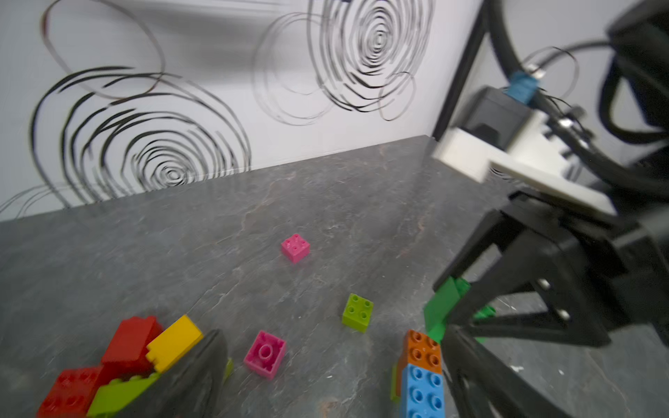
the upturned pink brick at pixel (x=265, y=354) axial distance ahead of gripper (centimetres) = 10
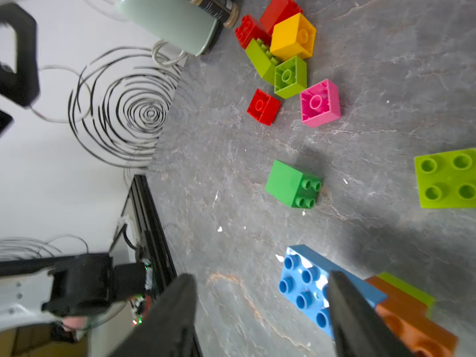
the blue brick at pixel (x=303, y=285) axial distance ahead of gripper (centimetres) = 4
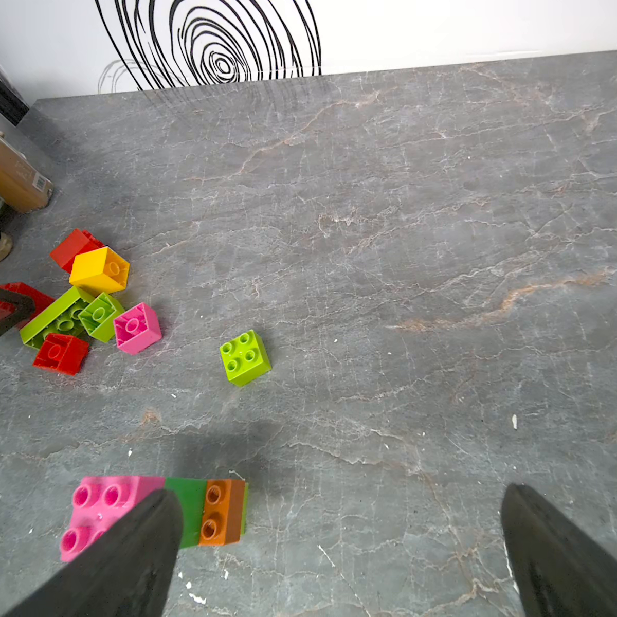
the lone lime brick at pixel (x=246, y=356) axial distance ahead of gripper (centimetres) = 17
